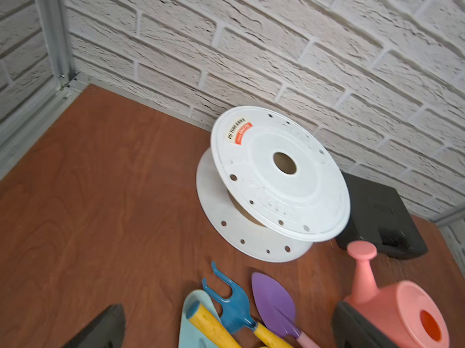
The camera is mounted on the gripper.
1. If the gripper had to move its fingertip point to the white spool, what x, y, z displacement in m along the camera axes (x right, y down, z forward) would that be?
(0.075, -0.092, 0.309)
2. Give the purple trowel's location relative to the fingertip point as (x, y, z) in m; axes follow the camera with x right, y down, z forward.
(0.072, 0.125, 0.274)
